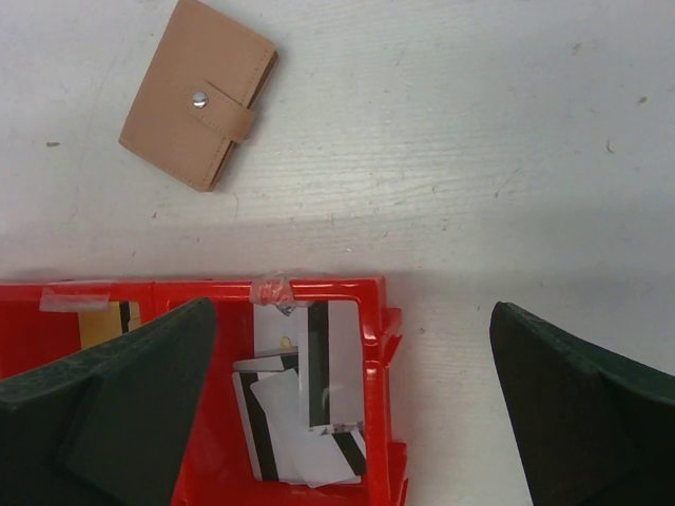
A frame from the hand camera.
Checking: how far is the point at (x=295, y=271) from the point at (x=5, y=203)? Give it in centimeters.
About 24.7 centimeters.

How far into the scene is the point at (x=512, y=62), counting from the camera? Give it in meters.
Estimated at 0.257 meters.

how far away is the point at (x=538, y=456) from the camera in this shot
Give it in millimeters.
That's 107 millimeters.

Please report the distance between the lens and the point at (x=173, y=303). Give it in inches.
Maybe 9.7 inches.

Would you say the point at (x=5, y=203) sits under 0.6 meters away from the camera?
Yes

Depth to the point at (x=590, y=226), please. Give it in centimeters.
About 25.5 centimeters.

